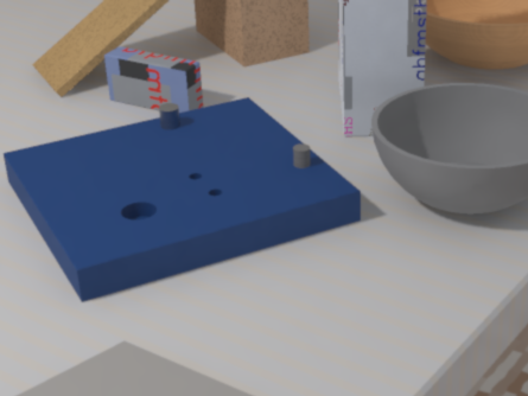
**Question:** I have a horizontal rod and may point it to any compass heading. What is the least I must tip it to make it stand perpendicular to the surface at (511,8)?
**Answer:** 42°.

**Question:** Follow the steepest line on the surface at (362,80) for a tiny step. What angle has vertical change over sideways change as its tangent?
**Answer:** 90°.

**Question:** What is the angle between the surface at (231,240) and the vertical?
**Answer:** 0°.

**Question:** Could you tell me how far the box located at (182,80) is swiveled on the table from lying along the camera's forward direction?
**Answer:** 58°.

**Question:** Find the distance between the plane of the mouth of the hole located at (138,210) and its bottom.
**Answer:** 8 mm.

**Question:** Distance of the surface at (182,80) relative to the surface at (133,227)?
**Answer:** 156 mm.

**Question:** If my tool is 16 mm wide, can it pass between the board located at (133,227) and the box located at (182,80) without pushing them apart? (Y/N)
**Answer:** Y.

